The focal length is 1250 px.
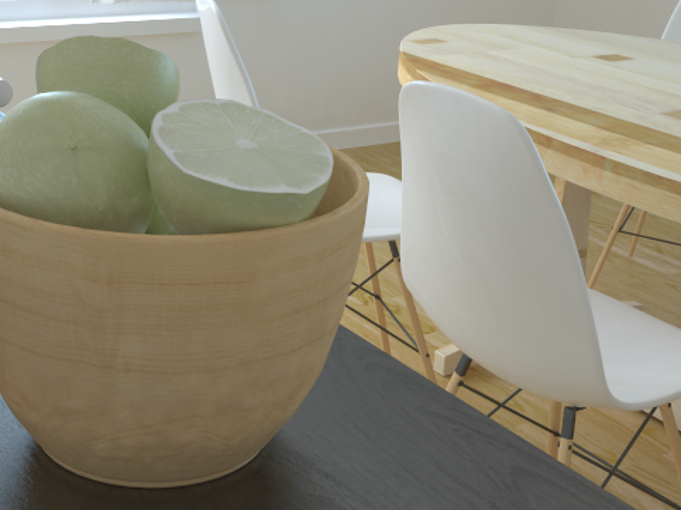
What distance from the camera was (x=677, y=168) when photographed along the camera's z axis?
80.8 inches

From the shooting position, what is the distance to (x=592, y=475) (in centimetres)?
259

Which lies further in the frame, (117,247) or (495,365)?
(495,365)

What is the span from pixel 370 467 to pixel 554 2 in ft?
15.5

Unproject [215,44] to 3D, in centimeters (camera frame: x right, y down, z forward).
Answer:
(-24, -39, 231)

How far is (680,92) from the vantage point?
2.61m

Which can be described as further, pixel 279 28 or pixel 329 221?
pixel 279 28

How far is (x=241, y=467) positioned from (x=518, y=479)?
0.14 meters

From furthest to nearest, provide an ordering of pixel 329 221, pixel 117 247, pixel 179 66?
1. pixel 179 66
2. pixel 329 221
3. pixel 117 247

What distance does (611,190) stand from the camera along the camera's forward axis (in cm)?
210

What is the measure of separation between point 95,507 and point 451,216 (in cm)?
125

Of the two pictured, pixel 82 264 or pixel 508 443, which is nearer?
pixel 82 264

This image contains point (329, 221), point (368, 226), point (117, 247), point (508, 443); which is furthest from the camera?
point (368, 226)

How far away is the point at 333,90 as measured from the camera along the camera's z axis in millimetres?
4605

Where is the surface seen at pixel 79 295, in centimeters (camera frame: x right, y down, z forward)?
(-11, 2, 53)

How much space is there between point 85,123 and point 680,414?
2.39m

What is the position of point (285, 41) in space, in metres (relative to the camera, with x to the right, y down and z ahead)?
(-0.20, -0.76, 4.40)

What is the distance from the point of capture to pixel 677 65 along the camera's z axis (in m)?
2.89

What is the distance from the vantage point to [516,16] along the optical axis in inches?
199

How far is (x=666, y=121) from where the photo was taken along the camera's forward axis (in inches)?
92.7

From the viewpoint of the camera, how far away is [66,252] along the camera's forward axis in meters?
0.53

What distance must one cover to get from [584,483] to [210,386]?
205 mm

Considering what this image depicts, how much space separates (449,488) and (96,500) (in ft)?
0.56
